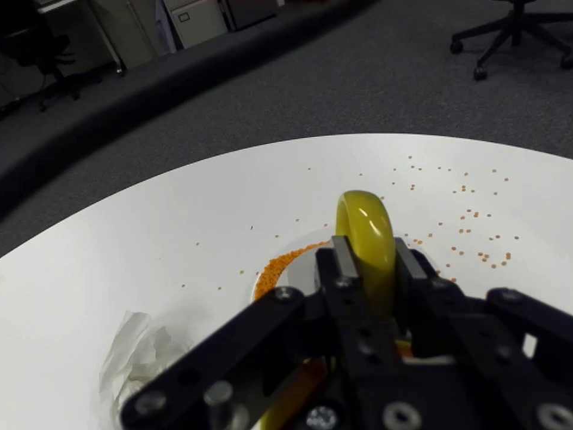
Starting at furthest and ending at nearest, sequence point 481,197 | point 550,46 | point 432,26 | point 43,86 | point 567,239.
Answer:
point 43,86, point 432,26, point 550,46, point 481,197, point 567,239

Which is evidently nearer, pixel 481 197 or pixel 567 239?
pixel 567 239

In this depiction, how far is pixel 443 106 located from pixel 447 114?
8.8 centimetres

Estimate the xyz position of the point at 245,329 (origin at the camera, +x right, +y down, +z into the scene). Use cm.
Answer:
(-1.0, 2.9, 10.4)

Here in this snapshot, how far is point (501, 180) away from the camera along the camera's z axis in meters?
0.509

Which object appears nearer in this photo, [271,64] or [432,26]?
[432,26]

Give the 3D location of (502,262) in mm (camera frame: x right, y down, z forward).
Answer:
(224, 49, 424)

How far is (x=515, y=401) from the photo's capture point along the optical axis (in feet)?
0.239

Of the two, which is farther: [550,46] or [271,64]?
[271,64]

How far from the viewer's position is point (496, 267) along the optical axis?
16.56 inches

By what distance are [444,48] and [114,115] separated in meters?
2.423

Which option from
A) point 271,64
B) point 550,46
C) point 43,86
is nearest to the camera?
point 550,46

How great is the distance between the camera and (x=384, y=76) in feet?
8.019

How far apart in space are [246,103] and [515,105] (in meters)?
1.577

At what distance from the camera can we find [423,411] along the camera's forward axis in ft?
0.231

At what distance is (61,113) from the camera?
359.7 centimetres

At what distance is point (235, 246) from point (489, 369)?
0.484m

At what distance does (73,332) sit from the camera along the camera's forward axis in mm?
519

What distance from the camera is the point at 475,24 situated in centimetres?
262.2

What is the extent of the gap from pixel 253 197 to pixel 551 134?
1566 mm

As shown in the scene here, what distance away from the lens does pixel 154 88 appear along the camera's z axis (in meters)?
3.416

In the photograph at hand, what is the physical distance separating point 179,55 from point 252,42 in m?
0.801

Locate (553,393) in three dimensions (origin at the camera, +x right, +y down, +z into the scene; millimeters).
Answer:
(48, 32, 74)
